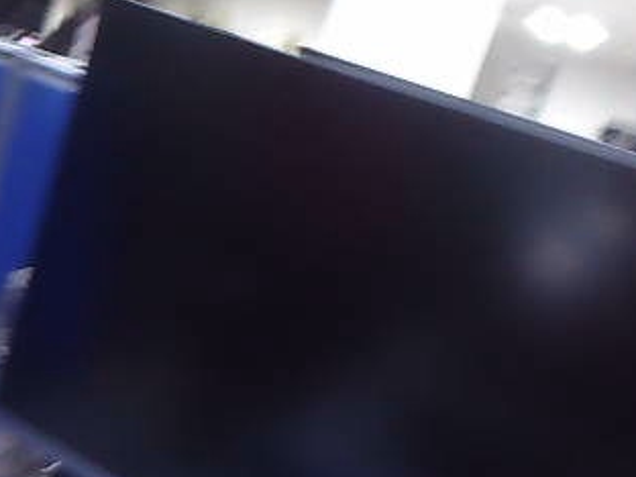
> Please tell me the depth of the black monitor at (498,429) as seen from the camera. Tell me briefly.
Roughly 579 millimeters from the viewpoint.
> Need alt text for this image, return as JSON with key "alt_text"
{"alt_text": "Blurry tilted view of a large dark panel resembling a switched-off screen, in a brightly lit room"}
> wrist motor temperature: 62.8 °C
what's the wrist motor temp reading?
62.8 °C
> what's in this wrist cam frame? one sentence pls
A blurry, tilted close-up of a large dark screen-like panel, with something blue at the left and a bright indoor space behind it.
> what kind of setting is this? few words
Bright indoor room, possibly an office or lab
> Please give distance of the point at (206,104) from the point at (524,139). Tell me briefly.
It comes to 230 millimeters.
